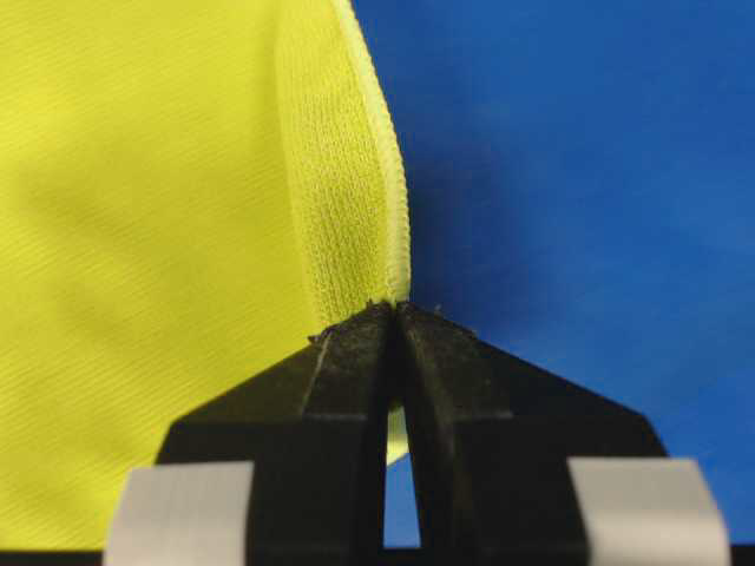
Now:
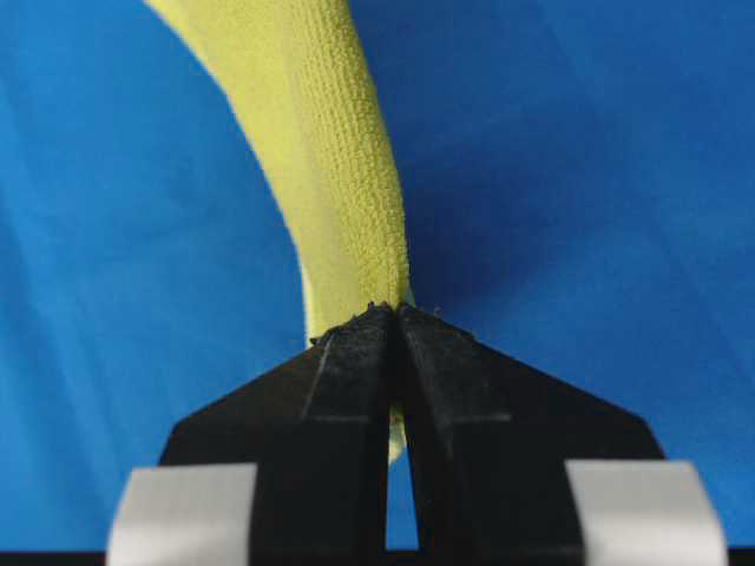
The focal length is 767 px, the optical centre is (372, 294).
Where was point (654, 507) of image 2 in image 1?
on the gripper
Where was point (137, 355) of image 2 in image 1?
out of view
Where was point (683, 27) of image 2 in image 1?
out of view
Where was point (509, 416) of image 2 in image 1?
on the gripper
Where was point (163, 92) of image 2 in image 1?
out of view
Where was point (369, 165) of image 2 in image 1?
moved
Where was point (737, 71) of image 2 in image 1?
out of view
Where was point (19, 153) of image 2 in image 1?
out of view
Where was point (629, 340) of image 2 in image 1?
hidden
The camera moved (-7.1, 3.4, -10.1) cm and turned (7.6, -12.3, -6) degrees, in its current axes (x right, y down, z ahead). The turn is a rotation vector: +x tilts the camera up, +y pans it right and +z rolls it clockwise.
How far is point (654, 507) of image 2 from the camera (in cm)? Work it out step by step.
In image 1: it moves with the camera, so can't triangulate
Depth ≈ 7.6 cm
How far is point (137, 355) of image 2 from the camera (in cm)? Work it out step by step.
In image 1: out of view, so can't triangulate
Depth ≈ 34.3 cm
